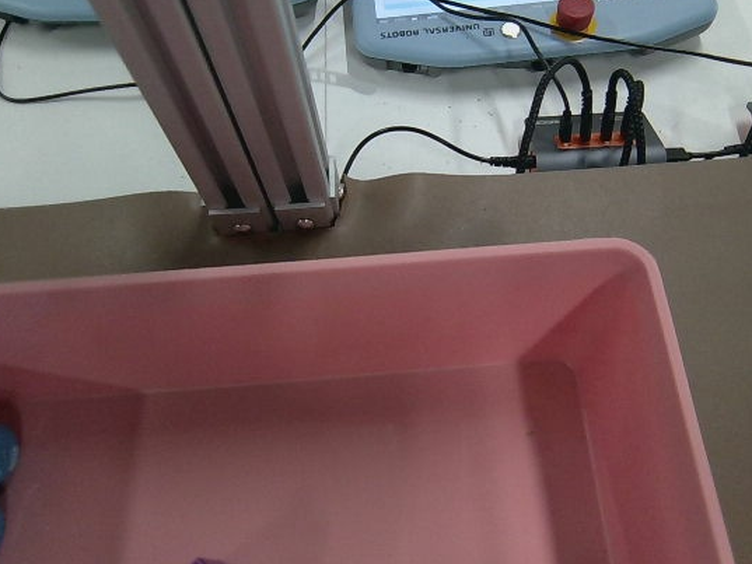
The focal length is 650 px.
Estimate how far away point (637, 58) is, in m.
0.550
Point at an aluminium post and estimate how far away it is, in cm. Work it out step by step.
Location: (235, 79)
Edge pixels: (149, 106), (295, 25)
Span in the image = sqrt((295 - 149)^2 + (106 - 25)^2) = 167 px
Real span ≈ 6.9 cm
Depth = focal length * real span / span in the image = 650 * 6.9 / 167 = 26.9 cm
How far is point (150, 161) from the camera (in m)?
0.508
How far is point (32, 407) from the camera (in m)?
0.308
